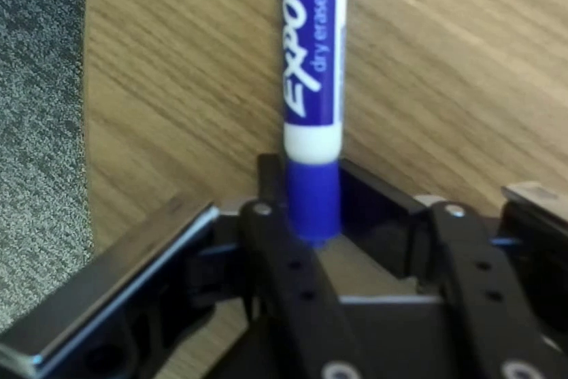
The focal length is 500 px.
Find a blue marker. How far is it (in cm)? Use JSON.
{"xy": [316, 54], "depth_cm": 14.6}
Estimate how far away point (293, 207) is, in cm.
16.1
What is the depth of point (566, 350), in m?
0.115
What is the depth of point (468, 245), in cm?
10.8
